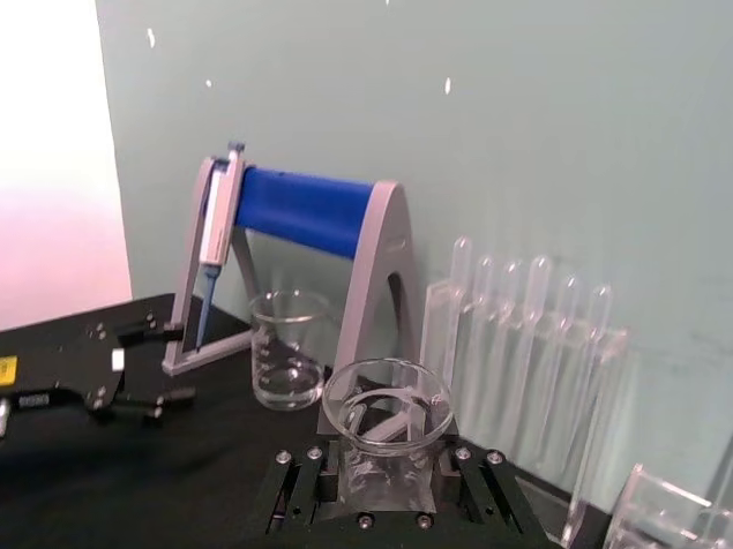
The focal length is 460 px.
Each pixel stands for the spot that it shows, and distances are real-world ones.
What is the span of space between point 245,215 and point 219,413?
0.744 ft

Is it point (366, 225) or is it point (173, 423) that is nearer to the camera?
point (366, 225)

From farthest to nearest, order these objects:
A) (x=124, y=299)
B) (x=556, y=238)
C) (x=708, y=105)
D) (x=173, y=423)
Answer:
(x=124, y=299)
(x=173, y=423)
(x=556, y=238)
(x=708, y=105)

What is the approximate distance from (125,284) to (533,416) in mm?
983

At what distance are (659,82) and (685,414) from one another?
0.250 metres

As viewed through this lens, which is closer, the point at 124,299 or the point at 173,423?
the point at 173,423

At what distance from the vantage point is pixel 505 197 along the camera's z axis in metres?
0.413

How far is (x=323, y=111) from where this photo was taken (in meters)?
0.542

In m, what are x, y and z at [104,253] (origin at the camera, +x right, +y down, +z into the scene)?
(-0.596, -0.049, 1.024)

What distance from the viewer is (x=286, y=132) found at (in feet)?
1.948

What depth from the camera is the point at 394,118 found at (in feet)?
1.560

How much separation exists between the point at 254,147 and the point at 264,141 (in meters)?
0.028

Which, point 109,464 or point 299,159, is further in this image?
point 299,159

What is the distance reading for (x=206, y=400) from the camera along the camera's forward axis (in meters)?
0.536

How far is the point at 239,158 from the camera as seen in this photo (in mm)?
499

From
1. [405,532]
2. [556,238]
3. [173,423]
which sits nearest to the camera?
[405,532]

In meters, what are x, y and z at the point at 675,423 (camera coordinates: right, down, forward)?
(0.245, 0.118, 0.357)

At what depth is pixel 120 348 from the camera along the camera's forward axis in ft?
1.224

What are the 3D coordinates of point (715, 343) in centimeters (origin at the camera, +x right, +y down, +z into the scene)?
(25.3, 5.0, 32.8)

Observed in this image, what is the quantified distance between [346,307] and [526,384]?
0.621 feet

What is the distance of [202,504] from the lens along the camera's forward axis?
393mm

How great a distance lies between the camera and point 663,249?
33.8 cm

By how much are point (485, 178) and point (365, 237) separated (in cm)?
12.8
